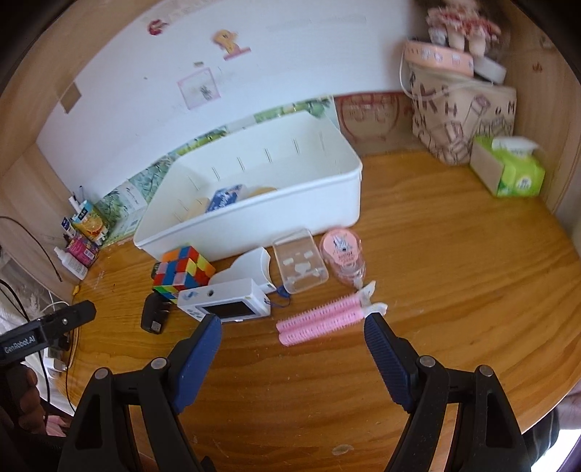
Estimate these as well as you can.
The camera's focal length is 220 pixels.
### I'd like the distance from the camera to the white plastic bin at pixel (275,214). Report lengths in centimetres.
~24.1 cm

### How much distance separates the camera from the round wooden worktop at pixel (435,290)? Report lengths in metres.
~0.199 m

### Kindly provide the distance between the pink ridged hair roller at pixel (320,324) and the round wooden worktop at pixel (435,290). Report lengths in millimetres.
~128 mm

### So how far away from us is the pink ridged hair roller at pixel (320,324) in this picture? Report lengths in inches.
~7.7 in

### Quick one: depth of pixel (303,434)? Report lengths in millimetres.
~155 mm

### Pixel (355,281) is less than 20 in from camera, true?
yes

